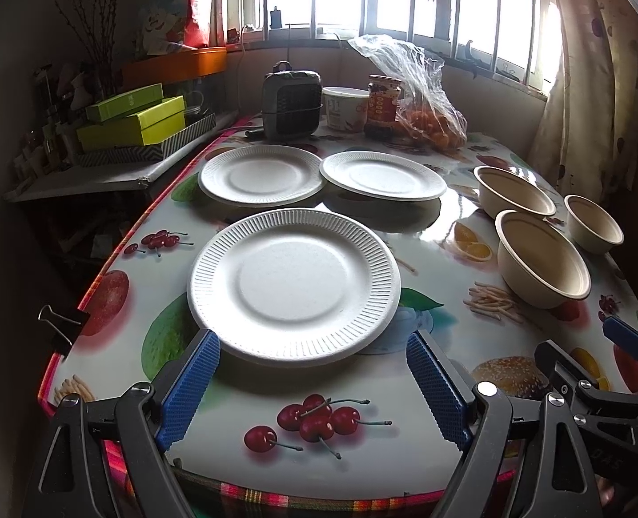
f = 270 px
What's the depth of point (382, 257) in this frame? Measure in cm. 23.8 centimeters.
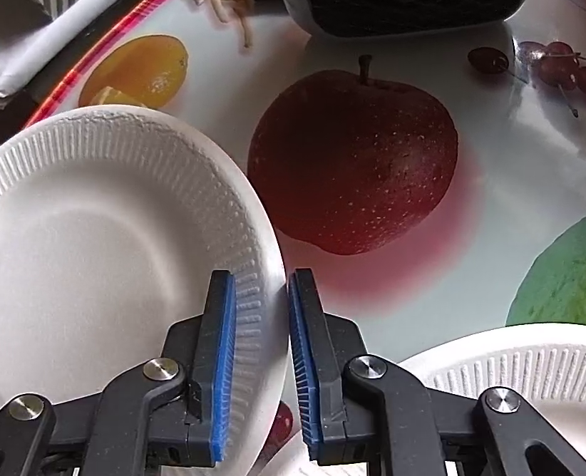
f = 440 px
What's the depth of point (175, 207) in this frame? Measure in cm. 14.5 centimeters.
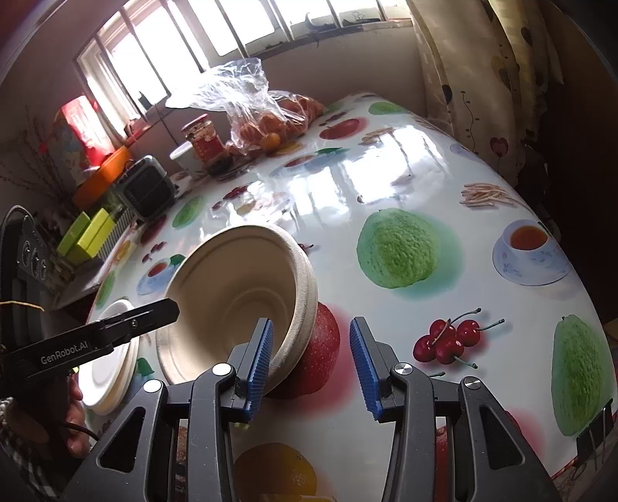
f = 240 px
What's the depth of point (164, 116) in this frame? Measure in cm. 58.2 centimeters.
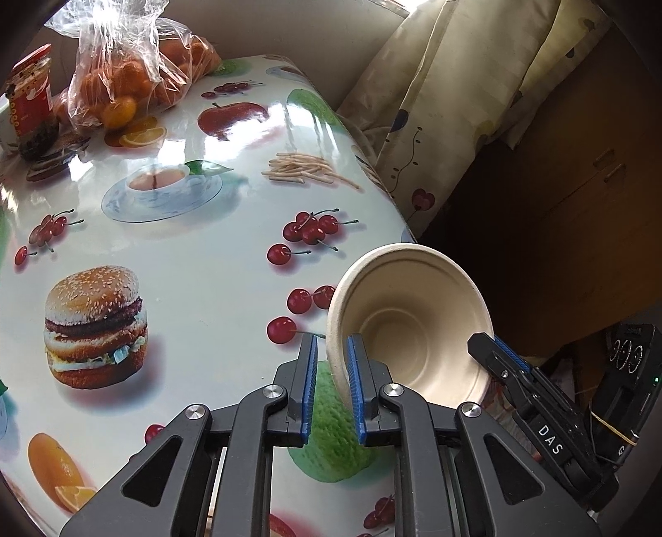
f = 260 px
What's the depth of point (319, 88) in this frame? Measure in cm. 47.3 centimeters.
